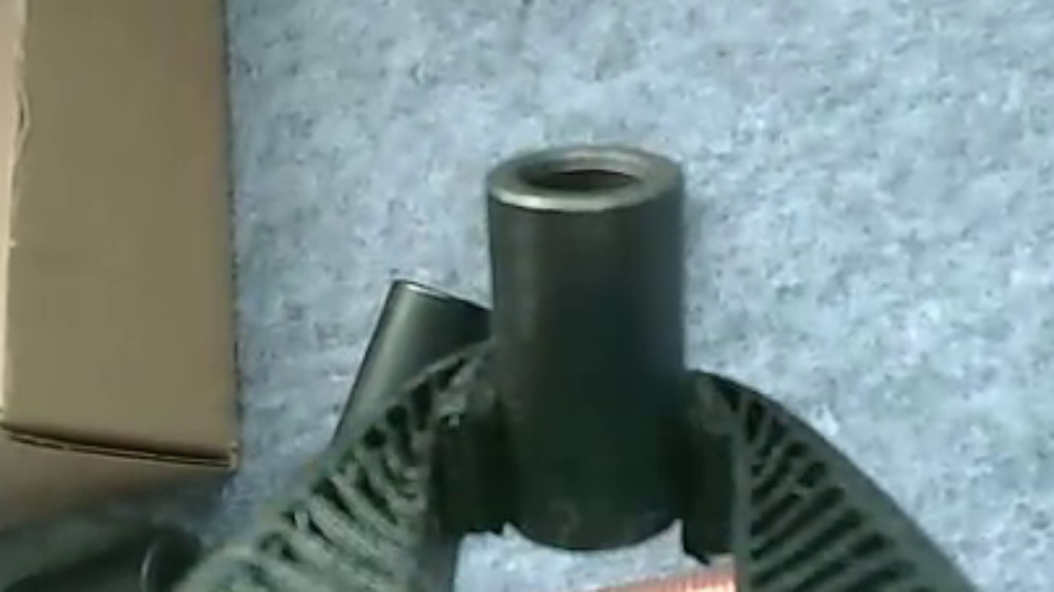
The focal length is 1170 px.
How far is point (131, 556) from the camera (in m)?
0.20
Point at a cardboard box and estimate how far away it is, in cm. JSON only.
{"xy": [113, 113], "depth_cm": 20.7}
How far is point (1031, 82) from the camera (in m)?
0.18
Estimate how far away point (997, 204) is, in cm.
17.4
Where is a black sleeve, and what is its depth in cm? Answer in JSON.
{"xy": [580, 298], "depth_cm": 10.7}
